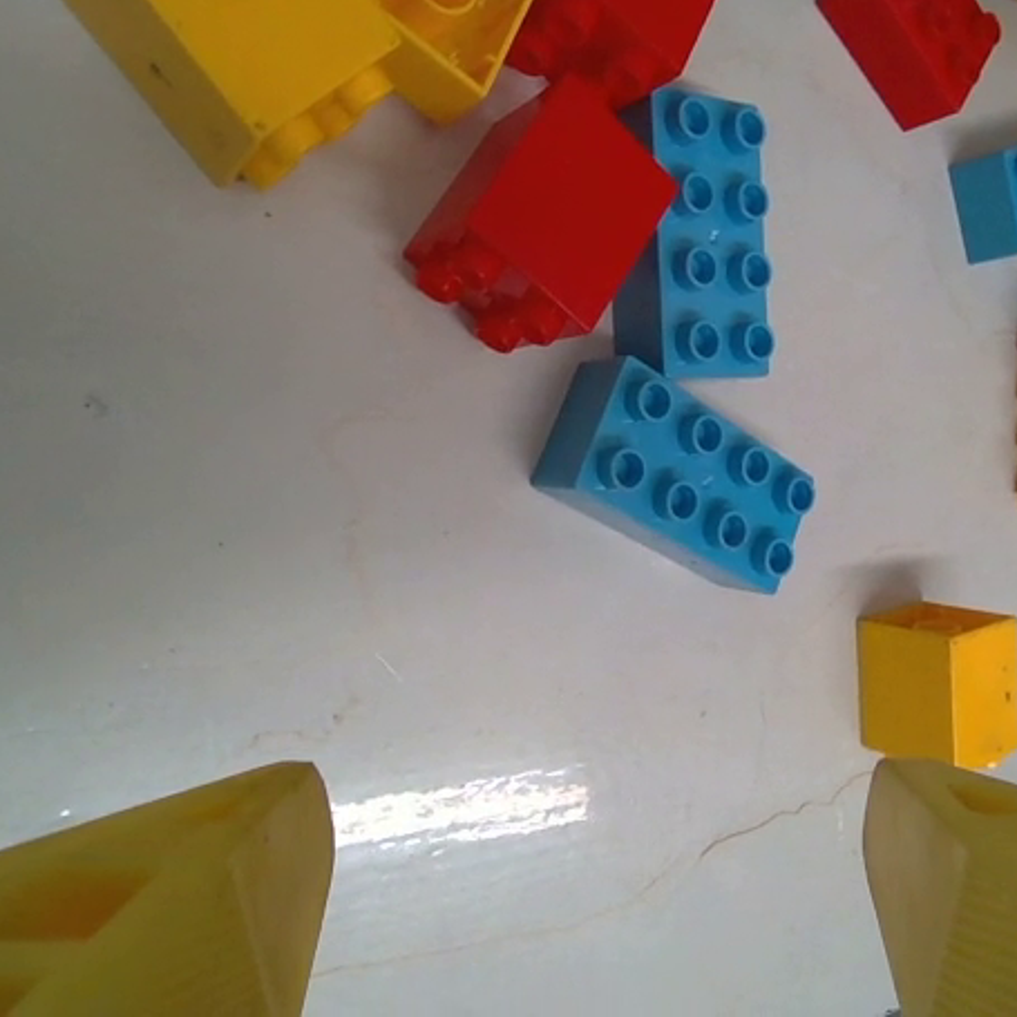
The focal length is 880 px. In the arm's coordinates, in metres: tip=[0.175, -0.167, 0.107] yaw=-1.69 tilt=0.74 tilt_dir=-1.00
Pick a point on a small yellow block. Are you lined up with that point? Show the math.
Small yellow block: pixel (942, 669)
Where the gripper would land, going straight down: (321, 660)
Error right in the picture ≈ 0.155 m
Error up in the picture ≈ -0.019 m
Picture right, in the arm's axes = (cos(yaw), sin(yaw)) = (cos(-1.69), sin(-1.69)) = (-0.119, -0.993)
Picture up, in the arm's axes = (-sin(yaw), cos(yaw)) = (0.993, -0.119)
Move = error right × picture right + error up × picture up = 0.155 × (-0.119, -0.993) + (-0.019) × (0.993, -0.119) = (-0.037, -0.152) m
Target = tip + move = (0.175, -0.167) + (-0.037, -0.152) = (0.138, -0.319) m
Length of the move = √((-0.037)² + (-0.152)²) = 0.156 m
Lined up (within 0.02 m)? 0.156 ≥ 0.02, so no
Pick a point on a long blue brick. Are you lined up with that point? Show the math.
Long blue brick: pixel (694, 307)
Where the gripper would land, going straight down: (321, 660)
Error right in the picture ≈ 0.078 m
Error up in the picture ≈ 0.072 m
Picture right, in the arm's axes = (cos(yaw), sin(yaw)) = (cos(-1.69), sin(-1.69)) = (-0.119, -0.993)
Picture up, in the arm's axes = (-sin(yaw), cos(yaw)) = (0.993, -0.119)
Move = error right × picture right + error up × picture up = 0.078 × (-0.119, -0.993) + 0.072 × (0.993, -0.119) = (0.062, -0.086) m
Target = tip + move = (0.175, -0.167) + (0.062, -0.086) = (0.237, -0.253) m
Length of the move = √(0.062² + (-0.086)²) = 0.106 m
Lined up (within 0.02 m)? 0.106 ≥ 0.02, so no
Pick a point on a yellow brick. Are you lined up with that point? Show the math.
Yellow brick: pixel (255, 45)
Where the gripper would land, going straight down: (321, 660)
Error right in the picture ≈ -0.019 m
Error up in the picture ≈ 0.101 m
Picture right, in the arm's axes = (cos(yaw), sin(yaw)) = (cos(-1.69), sin(-1.69)) = (-0.119, -0.993)
Picture up, in the arm's axes = (-sin(yaw), cos(yaw)) = (0.993, -0.119)
Move = error right × picture right + error up × picture up = -0.019 × (-0.119, -0.993) + 0.101 × (0.993, -0.119) = (0.103, 0.007) m
Target = tip + move = (0.175, -0.167) + (0.103, 0.007) = (0.278, -0.160) m
Length of the move = √(0.103² + 0.007²) = 0.103 m
Lined up (within 0.02 m)? 0.103 ≥ 0.02, so no
